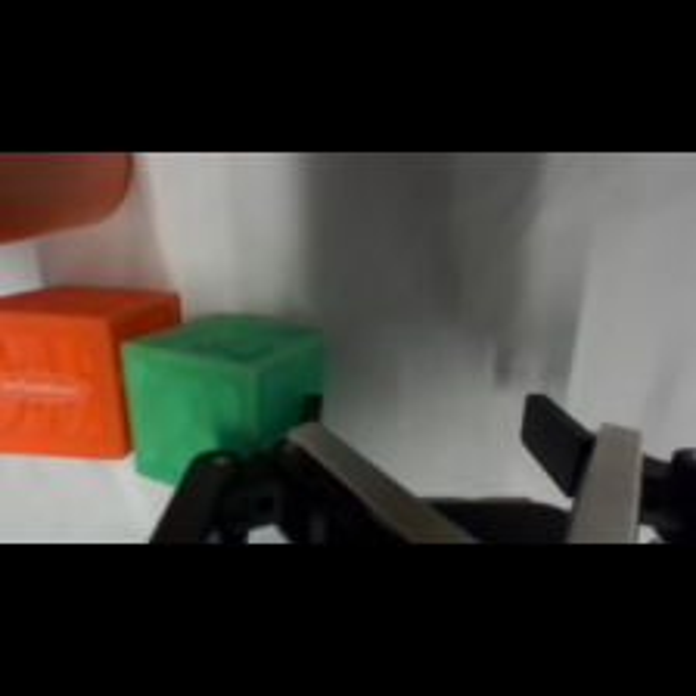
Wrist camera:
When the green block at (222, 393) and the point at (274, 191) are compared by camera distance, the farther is the point at (274, 191).
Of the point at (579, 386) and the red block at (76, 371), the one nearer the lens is the red block at (76, 371).
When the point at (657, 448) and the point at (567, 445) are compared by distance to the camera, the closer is the point at (567, 445).
